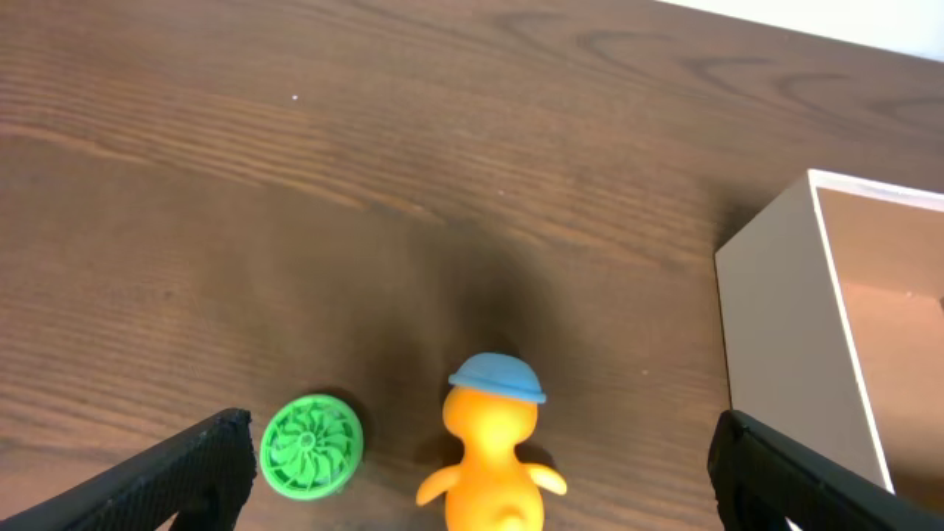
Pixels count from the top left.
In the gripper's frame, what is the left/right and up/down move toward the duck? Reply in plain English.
Translate 0.8 centimeters right and 12.4 centimeters down.
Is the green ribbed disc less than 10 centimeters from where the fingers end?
No
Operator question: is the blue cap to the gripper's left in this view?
No
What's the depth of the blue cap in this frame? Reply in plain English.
The camera is 25.4 centimeters from the blue cap.
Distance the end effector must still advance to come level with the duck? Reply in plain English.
Looks like 9.0 centimeters.
